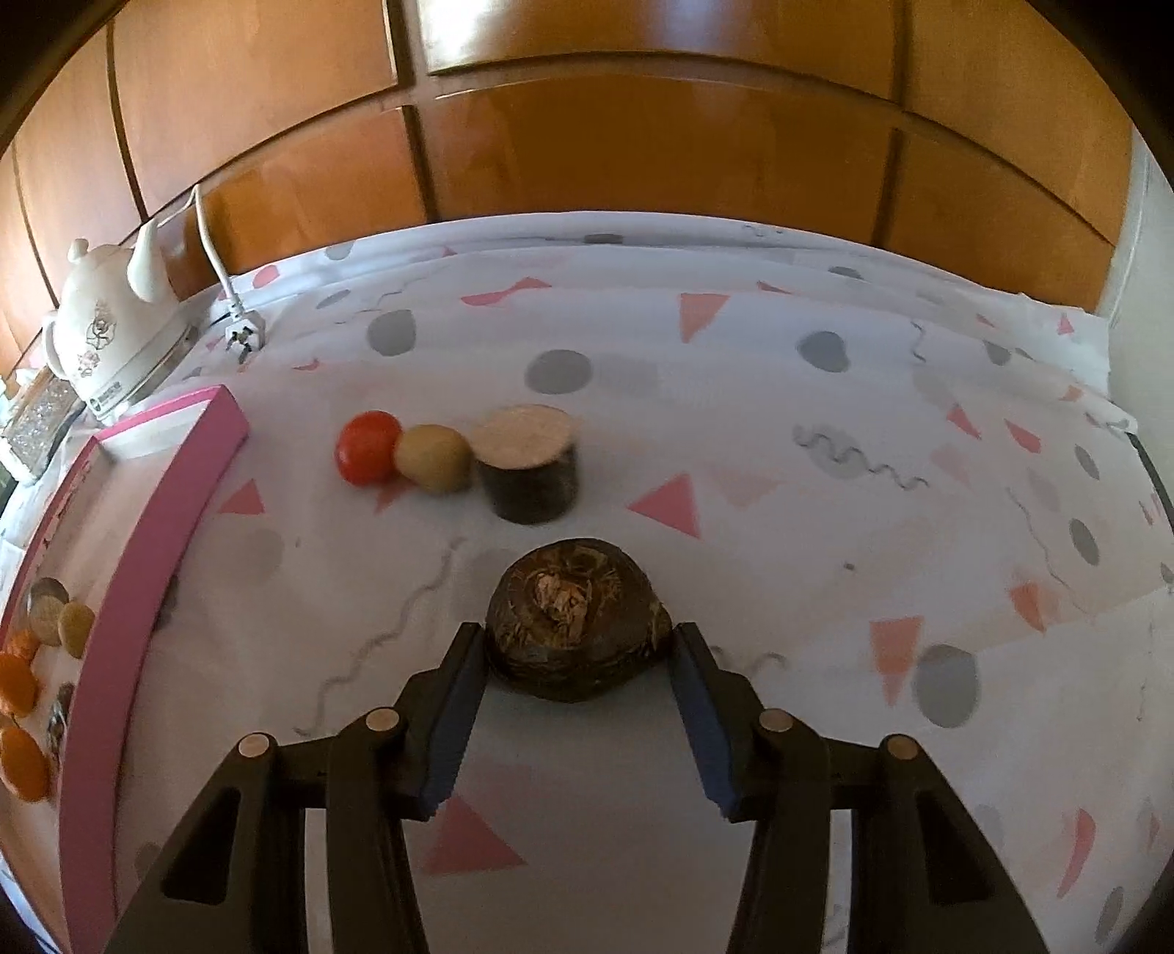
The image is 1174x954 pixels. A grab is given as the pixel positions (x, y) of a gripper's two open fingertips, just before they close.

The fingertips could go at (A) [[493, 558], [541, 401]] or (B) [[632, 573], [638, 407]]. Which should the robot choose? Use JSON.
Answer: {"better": "A", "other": "misses"}

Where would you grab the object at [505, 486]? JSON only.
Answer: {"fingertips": [[451, 482], [607, 454]]}

